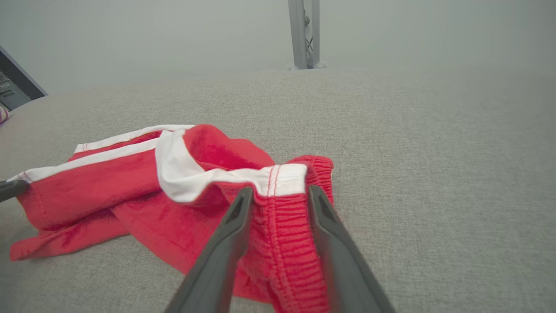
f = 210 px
ok so pixel (249, 108) and pixel (343, 201), which one is further away from the camera in this shot
A: pixel (343, 201)
B: pixel (249, 108)
B
the depth at the red elastic waistband near (282, 226)?
A: 51 mm
B: 169 mm
C: 93 mm
C
Tell me the distance between the camera and pixel (349, 133).
A: 425 mm
B: 214 mm
B
How far from pixel (349, 133) is the red elastic waistband near (282, 226)?
A: 97 mm
B: 153 mm
B
Which one is farther, camera-wise: pixel (49, 72) or pixel (122, 225)?
A: pixel (49, 72)
B: pixel (122, 225)
A
How far into the scene is pixel (283, 148), counting from the camera?
A: 464 mm
B: 212 mm
C: 96 mm
B
Checking: how far is pixel (70, 287) from my camera right now?
A: 294 mm
B: 551 mm
C: 84 mm
D: 157 mm
D
